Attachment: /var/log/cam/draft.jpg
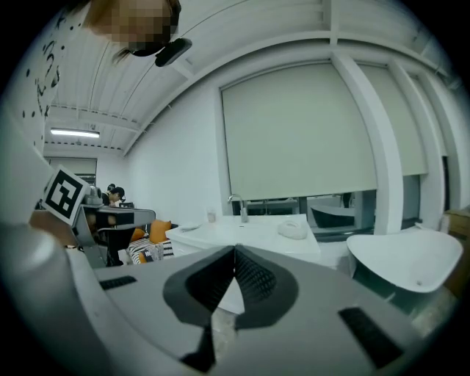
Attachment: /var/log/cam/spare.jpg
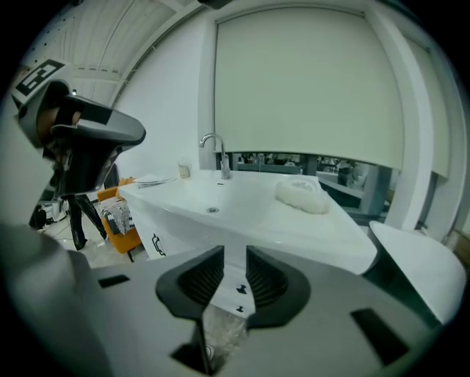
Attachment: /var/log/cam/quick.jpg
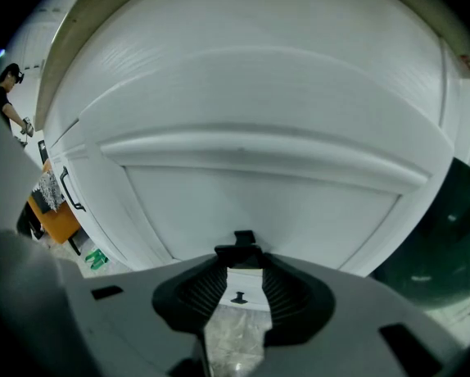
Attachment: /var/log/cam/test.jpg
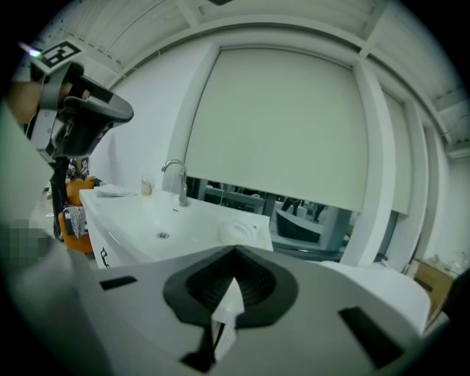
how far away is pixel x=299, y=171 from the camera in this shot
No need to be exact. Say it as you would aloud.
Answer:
Sixty-nine centimetres
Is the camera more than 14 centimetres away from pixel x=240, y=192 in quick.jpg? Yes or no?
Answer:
No
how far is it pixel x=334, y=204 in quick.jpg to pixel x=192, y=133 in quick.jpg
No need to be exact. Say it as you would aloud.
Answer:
Eleven centimetres
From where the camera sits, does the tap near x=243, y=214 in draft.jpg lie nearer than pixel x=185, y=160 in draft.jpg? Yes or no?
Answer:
Yes
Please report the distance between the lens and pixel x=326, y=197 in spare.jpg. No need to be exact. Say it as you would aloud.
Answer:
Twenty-five centimetres
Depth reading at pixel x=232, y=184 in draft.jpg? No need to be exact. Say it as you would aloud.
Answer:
One hundred twenty-four centimetres
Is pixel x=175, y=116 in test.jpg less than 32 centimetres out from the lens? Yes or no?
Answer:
No
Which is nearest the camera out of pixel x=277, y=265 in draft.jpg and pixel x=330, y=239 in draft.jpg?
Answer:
Pixel x=277, y=265 in draft.jpg
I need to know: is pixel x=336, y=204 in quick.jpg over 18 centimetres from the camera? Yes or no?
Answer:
No
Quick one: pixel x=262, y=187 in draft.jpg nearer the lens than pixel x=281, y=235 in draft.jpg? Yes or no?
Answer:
No
